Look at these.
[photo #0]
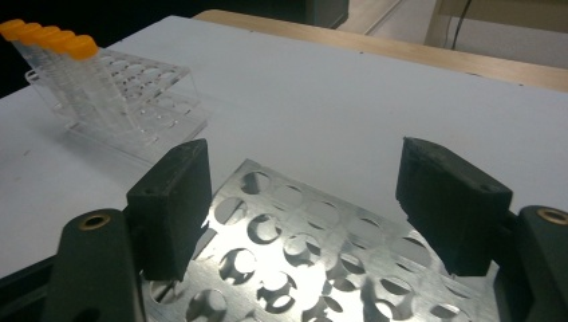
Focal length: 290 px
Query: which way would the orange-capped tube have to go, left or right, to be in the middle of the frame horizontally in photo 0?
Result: right
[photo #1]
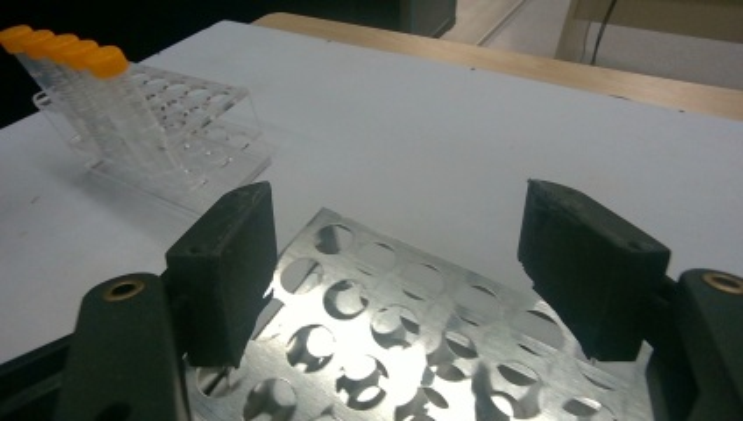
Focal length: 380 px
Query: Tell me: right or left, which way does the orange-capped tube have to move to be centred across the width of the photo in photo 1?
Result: right
